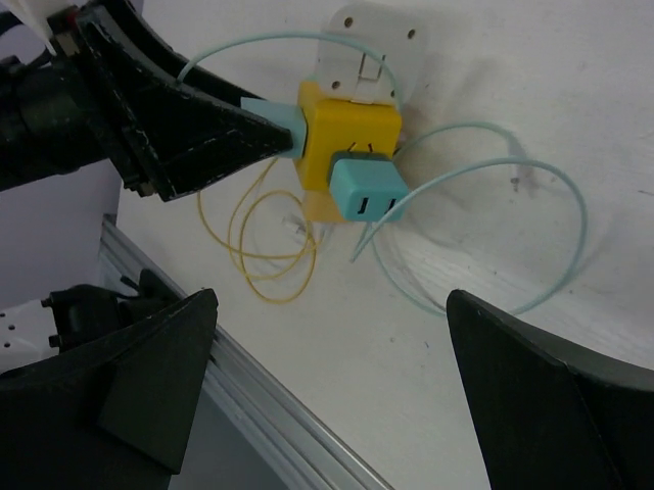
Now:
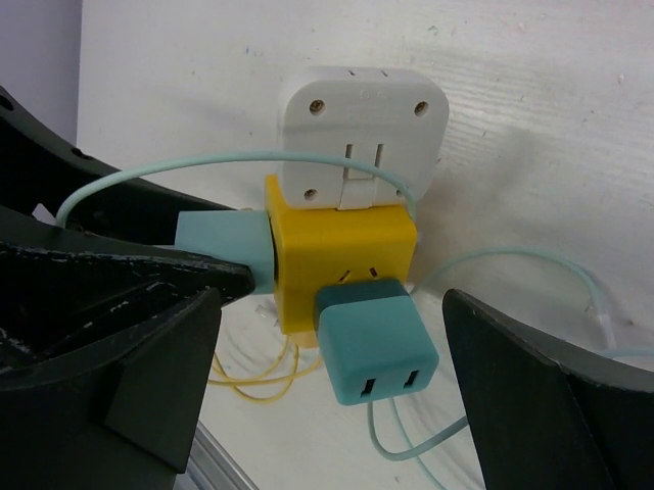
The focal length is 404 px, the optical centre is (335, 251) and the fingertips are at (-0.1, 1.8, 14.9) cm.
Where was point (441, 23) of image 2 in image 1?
out of view
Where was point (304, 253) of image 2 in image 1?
[328, 123]
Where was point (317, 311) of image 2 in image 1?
[331, 167]
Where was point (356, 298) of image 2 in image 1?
[358, 158]
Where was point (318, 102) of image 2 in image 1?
[350, 19]
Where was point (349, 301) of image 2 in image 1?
[353, 159]
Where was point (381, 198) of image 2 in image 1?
[380, 98]
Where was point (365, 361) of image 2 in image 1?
[362, 187]
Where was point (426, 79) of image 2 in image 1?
[417, 15]
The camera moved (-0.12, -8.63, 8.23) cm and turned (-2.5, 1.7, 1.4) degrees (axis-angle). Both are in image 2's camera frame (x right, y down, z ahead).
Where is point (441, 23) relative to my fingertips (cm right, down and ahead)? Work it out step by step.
Same point in image 1: out of view, so can't triangulate
Depth: about 20.7 cm
Right of the camera = (x - centre x) * depth / focal length = (441 - 335) * 20.7 / 404 = 5.4 cm
Down from the camera = (y - centre y) * depth / focal length = (23 - 251) * 20.7 / 404 = -11.7 cm
Offset = (right, down, depth) - fingertips = (5.4, -11.7, 20.7) - (-0.1, 1.8, 14.9) = (5.5, -13.5, 5.8) cm
Between the fingers? no
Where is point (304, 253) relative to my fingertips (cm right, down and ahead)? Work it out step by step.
Same point in image 1: (328, 123)
Lens distortion: small
Without the rotation = (328, 123) rotated by (2.5, -1.7, -1.4) degrees = (312, 104)
Parallax in y = 104 - 253 = -149 px
Pixels from centre = 104 - 251 = -147 px
Depth = (focal length * move down - pixels from centre * move ahead) / parallax = (404 * (-8.63) - (-147) * 8.23) / (-149) = (-3486.52 - (-1209.81)) / (-149) = -2276.71 / (-149) = 15.3 cm
Right of the camera = (x - centre x) * depth / focal length = (304 - 335) * 15.3 / 404 = -1.2 cm
Down from the camera = (y - centre y) * depth / focal length = (253 - 251) * 15.3 / 404 = 0.1 cm
Offset = (right, down, depth) - fingertips = (-1.2, 0.1, 15.3) - (-0.1, 1.8, 14.9) = (-1.1, -1.7, 0.4) cm
Between the fingers? no
